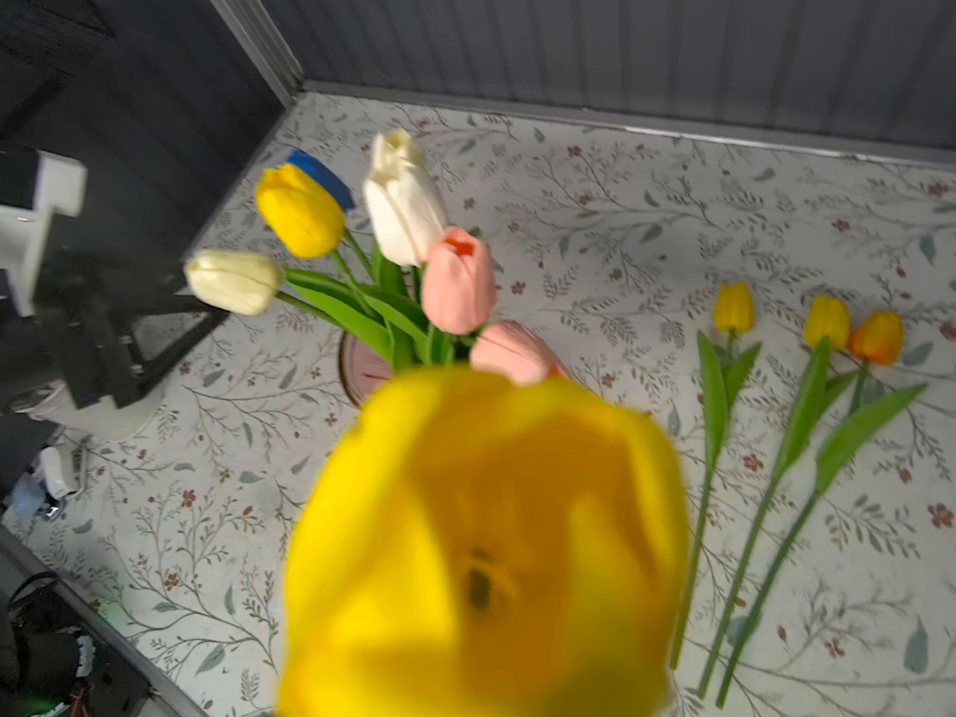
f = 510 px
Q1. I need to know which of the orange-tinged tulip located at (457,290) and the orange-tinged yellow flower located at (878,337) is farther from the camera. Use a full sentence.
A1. Of the pair the orange-tinged tulip located at (457,290) and the orange-tinged yellow flower located at (878,337), the one farther out is the orange-tinged yellow flower.

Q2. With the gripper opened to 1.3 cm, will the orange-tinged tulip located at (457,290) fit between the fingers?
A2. nope

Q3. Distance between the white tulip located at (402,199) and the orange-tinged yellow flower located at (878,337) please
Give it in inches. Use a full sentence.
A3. distance from the white tulip located at (402,199) to the orange-tinged yellow flower located at (878,337) is roughly 16.0 in

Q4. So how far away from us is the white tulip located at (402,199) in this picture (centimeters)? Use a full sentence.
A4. The range from the camera to the white tulip located at (402,199) is 22.1 cm.

